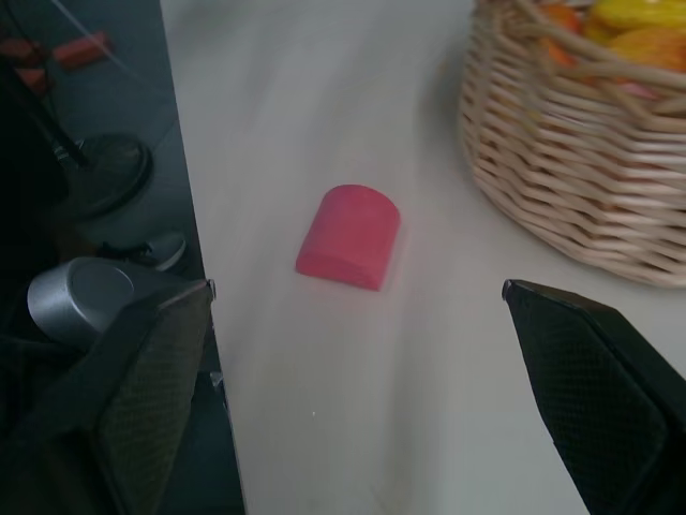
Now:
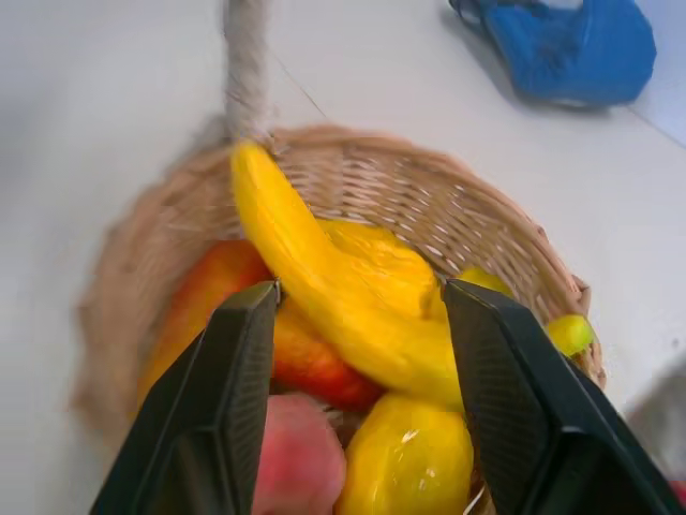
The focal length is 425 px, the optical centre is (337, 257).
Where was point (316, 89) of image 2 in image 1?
out of view
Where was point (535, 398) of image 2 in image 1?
on the gripper
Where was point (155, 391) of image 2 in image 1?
on the gripper
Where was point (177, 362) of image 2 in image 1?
on the gripper
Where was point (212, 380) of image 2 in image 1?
on the gripper
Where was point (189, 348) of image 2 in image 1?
on the gripper
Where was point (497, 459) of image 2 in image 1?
on the gripper
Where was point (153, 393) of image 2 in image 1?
on the gripper
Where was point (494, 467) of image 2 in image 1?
on the gripper
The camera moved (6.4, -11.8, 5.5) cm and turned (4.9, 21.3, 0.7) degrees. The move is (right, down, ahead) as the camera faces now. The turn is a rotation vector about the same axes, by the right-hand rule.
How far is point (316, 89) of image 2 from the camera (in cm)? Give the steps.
In image 1: out of view, so can't triangulate
Depth by eye ≈ 36.6 cm
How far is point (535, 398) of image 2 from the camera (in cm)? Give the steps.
In image 1: it moves with the camera, so can't triangulate
Depth by eye ≈ 6.0 cm
